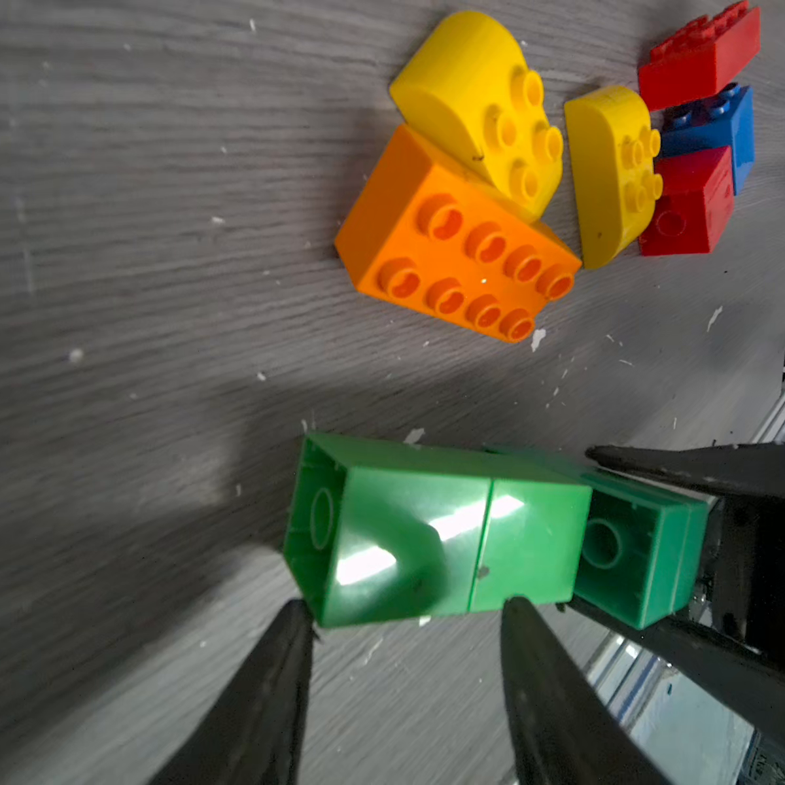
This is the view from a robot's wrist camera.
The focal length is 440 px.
The orange brick at (437, 249): how far in front of the fingers, along the direction the hand points in millimetres? A rough figure will do.
41 mm forward.
Am I closer to the blue brick at (708, 123) or to the yellow brick at (468, 93)?
That would be the yellow brick.
Could you tell me how far to the left or right the green brick at (420, 530) is from the fingers in millimetres? A rough figure will do.
Maybe 4 mm to the right.
Along the approach direction, how far must the gripper still advance to reach the green brick at (420, 530) in millimetres? A rough figure will do.
Close to 9 mm.
left/right + up/down from the gripper axis to the orange brick at (437, 249)
I need it in millimetres. A rough figure will do.
Shift 9 mm to the right and 67 mm up.
Up or down in the image to point at the green brick at (420, 530)?
Should be up.
